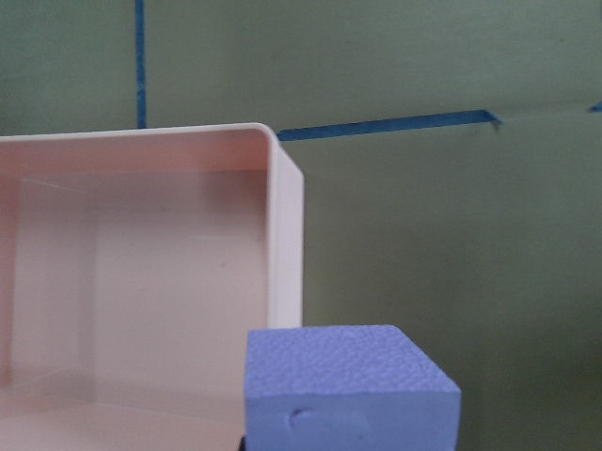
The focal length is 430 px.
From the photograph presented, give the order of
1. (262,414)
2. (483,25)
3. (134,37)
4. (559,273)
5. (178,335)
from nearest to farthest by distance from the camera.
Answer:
(262,414)
(559,273)
(483,25)
(178,335)
(134,37)

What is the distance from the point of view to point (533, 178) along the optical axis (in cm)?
31.3

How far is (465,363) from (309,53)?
0.886 feet

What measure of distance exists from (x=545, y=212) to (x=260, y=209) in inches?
8.39

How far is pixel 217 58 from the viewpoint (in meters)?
0.38

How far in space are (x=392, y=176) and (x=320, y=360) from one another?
0.809ft

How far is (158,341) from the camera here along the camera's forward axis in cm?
38.1

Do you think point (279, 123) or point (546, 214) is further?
point (279, 123)

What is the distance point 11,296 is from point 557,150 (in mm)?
494

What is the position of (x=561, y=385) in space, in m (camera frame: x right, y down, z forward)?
(0.179, 0.112, 0.300)

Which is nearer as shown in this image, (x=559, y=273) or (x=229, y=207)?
(x=559, y=273)

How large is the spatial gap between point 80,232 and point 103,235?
0.03 metres

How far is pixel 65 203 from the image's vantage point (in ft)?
1.34

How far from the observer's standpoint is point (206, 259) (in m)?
0.37

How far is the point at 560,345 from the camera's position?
11.90 inches

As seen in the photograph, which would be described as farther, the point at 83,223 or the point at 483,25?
the point at 83,223

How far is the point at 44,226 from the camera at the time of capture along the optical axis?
41.5 centimetres

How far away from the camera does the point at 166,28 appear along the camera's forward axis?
393mm

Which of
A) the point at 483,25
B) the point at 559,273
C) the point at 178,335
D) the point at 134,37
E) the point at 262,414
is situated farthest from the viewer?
the point at 134,37

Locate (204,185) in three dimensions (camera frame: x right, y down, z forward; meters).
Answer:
(-0.084, -0.033, 0.373)

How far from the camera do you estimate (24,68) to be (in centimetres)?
43.0

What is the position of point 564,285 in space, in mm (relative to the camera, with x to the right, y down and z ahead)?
(184, 43, 304)

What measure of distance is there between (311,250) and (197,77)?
184mm
